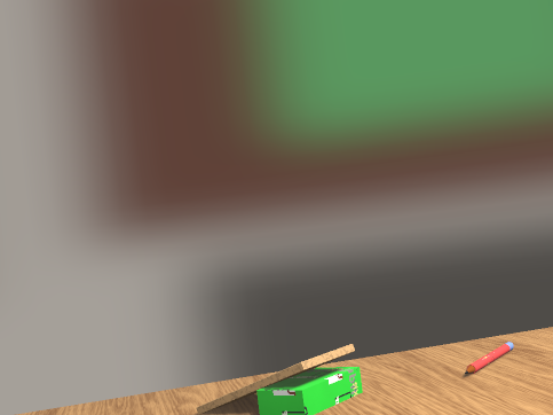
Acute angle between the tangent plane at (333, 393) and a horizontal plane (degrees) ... 90
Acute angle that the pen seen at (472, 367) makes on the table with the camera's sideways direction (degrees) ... 57
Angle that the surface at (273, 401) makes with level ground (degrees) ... 90
